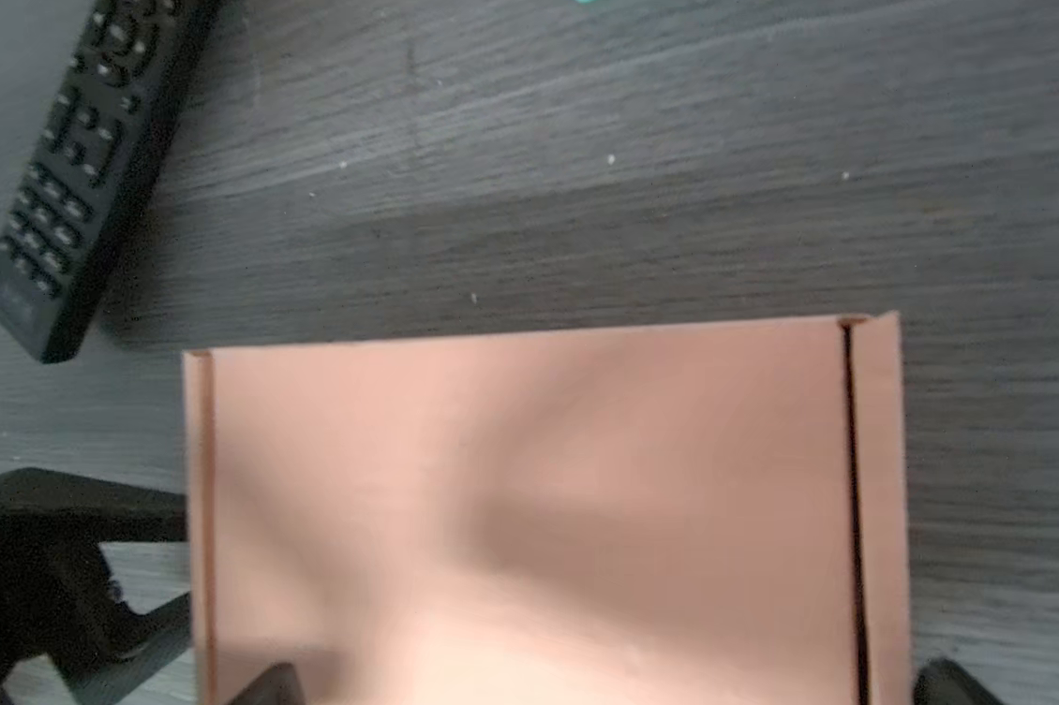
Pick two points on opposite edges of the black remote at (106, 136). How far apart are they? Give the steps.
True size ≈ 4.0 cm
Edges: (49, 113), (163, 159)
Apparent size = sqrt((163 - 49)^2 + (159 - 113)^2) = 123 px
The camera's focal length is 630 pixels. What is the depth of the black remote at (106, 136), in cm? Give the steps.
Distance from the camera = focal length * true size / apparent size = 630 * 4.0 / 123 = 20.5 cm
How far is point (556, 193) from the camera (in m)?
0.158
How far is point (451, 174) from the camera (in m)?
0.171
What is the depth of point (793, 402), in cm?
9.9
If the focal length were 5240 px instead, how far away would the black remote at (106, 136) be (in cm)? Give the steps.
Distance from the camera = focal length * true size / apparent size = 5240 * 4.0 / 123 = 170.4 cm
